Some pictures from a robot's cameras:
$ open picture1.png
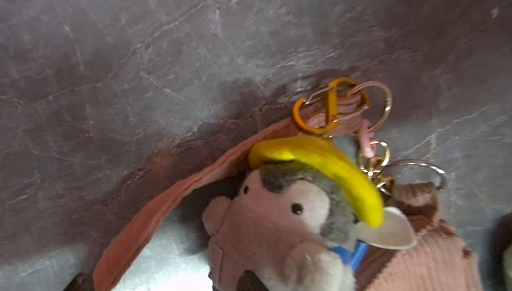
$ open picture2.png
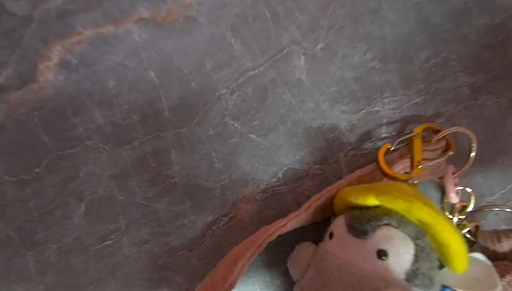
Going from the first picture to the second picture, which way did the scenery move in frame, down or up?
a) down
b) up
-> a) down
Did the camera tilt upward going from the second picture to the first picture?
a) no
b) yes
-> a) no
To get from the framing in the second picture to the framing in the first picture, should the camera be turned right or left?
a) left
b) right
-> b) right
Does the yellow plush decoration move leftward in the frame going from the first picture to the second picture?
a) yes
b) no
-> b) no
